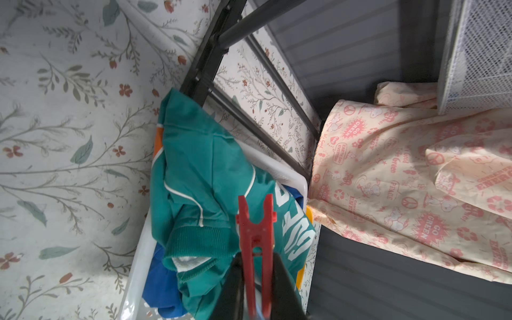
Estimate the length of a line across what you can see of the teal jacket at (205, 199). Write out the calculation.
True span ≈ 14.3 cm
Endpoints: (151, 226), (264, 171)
Span in pixels = √((264 − 151)² + (226 − 171)²) = 126 px
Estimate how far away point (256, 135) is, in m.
0.42
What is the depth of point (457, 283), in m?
0.56
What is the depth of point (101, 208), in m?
0.23
